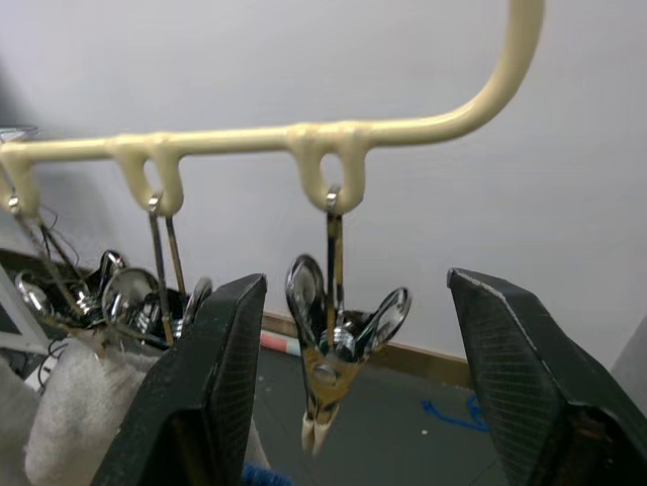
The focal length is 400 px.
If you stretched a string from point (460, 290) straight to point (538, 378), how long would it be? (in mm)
It comes to 37 mm.

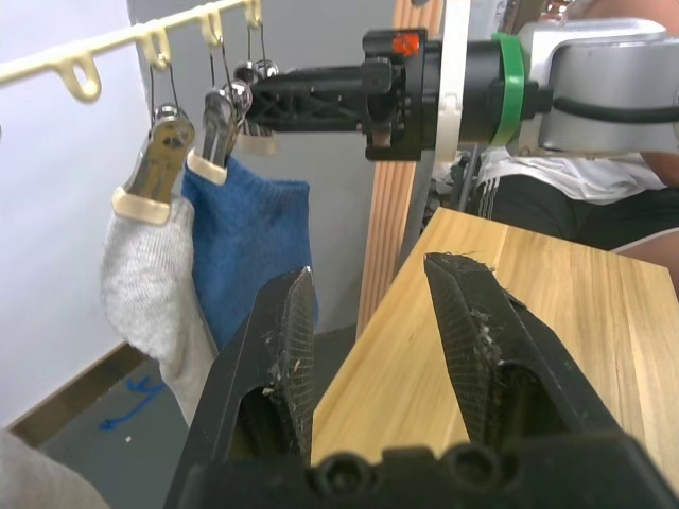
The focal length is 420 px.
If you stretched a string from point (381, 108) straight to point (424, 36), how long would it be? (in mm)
It comes to 40 mm.

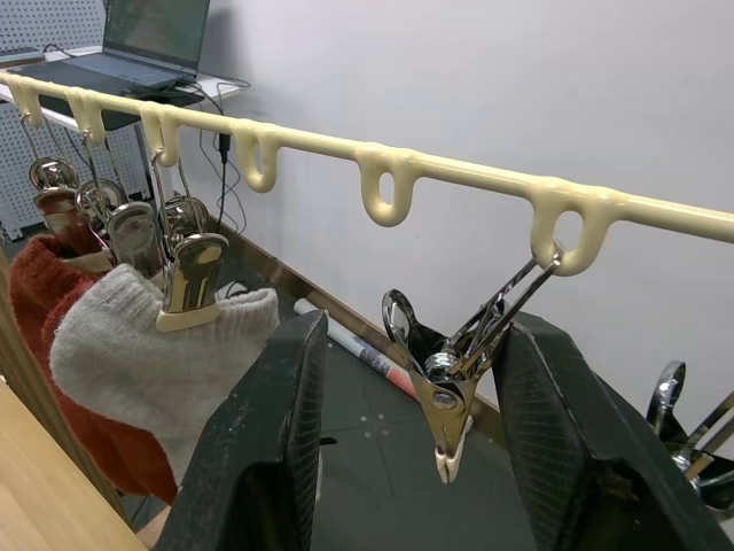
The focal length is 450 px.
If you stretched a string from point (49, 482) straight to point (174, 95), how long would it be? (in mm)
It comes to 841 mm.

